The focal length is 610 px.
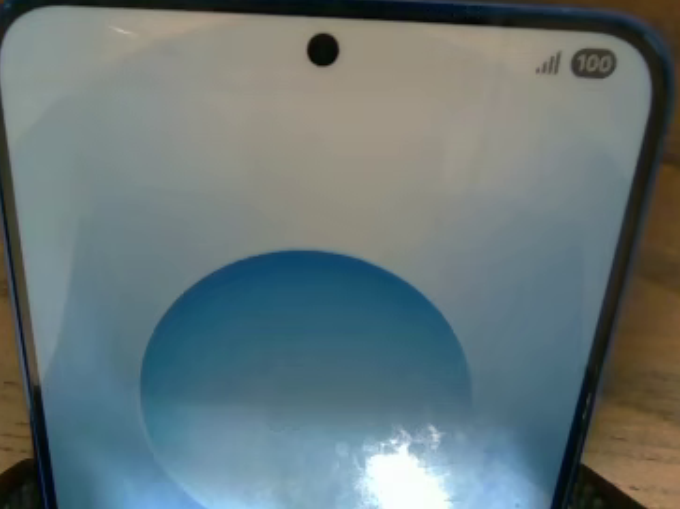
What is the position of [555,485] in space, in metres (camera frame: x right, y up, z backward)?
(0.031, -0.034, -0.089)

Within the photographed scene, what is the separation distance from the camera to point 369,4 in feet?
0.229

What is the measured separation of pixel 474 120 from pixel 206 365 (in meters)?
0.046

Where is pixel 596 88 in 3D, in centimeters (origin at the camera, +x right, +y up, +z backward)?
(2.9, 1.9, -7.1)

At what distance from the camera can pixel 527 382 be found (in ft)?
0.271

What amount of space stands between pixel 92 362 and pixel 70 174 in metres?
0.025

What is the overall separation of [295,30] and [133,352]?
0.045 m

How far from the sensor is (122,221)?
7.3 centimetres

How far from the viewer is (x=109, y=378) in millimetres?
80

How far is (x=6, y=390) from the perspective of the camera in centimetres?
8.7

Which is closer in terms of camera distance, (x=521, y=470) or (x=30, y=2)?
(x=30, y=2)

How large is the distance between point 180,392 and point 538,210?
5.2 centimetres

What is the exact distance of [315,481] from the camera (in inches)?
3.39

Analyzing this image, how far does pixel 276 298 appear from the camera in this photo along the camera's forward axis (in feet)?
0.253

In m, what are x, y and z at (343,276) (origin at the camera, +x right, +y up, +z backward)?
(0.000, -0.003, -0.077)

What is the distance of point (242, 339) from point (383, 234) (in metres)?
0.023

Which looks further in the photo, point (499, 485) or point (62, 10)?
point (499, 485)

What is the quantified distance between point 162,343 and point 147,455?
18mm

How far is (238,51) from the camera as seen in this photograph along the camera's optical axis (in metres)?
0.068

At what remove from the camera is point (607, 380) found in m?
0.090
